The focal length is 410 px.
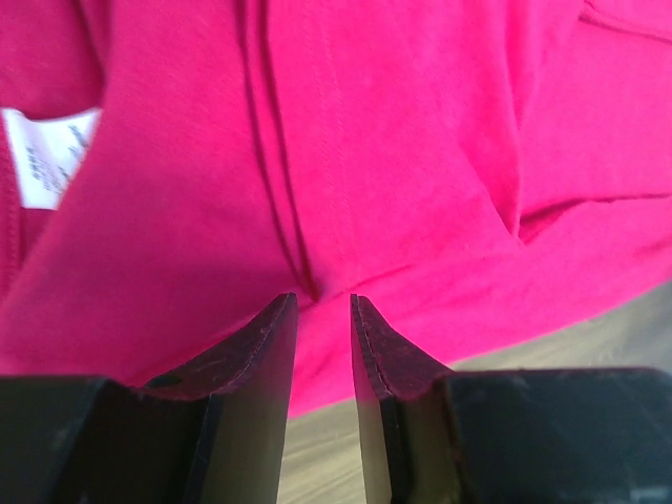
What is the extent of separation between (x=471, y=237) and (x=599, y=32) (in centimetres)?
12.3

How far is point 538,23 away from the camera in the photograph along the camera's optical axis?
0.17m

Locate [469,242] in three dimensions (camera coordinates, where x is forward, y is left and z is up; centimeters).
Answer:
(19.0, -6.0, 0.7)

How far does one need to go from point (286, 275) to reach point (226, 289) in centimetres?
2.3

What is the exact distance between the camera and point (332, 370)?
7.40 inches

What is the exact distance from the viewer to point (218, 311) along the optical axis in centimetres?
14.8

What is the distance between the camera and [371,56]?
0.14 m

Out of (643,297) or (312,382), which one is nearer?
(312,382)

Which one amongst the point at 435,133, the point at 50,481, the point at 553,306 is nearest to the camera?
the point at 50,481

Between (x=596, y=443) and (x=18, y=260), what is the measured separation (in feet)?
0.44

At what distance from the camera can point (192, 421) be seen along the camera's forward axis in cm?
4.7

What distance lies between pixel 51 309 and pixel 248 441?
0.08 meters

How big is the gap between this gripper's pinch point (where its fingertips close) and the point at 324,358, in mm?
44

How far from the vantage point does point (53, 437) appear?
0.03m

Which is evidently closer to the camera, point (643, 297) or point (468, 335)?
point (468, 335)

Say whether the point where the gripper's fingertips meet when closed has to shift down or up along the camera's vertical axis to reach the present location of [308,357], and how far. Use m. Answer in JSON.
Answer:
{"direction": "down", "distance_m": 0.027}

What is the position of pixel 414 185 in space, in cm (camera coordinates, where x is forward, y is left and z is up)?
(17.0, -3.1, 3.0)

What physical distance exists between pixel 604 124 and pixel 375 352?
230 mm

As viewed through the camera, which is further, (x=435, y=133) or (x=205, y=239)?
(x=435, y=133)

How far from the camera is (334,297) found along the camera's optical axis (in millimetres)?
172

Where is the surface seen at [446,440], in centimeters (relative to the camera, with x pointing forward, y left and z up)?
(3.5, -0.9, -1.6)

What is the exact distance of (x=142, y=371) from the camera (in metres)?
0.14

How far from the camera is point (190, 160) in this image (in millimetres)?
121

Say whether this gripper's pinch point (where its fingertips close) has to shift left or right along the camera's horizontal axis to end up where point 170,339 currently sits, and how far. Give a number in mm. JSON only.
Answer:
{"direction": "left", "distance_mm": 53}

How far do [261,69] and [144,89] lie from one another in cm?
3.5

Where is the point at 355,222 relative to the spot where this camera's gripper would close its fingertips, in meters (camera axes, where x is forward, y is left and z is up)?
(0.013, -0.012, 0.030)

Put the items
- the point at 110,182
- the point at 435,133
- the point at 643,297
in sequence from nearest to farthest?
the point at 110,182 < the point at 435,133 < the point at 643,297
